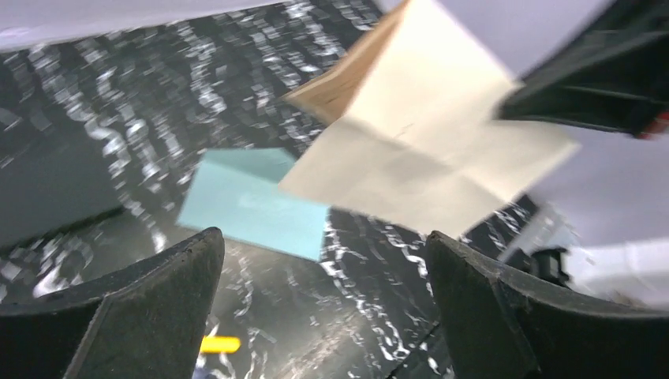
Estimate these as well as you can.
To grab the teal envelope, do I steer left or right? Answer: left
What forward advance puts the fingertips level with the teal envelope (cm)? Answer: 24.3 cm
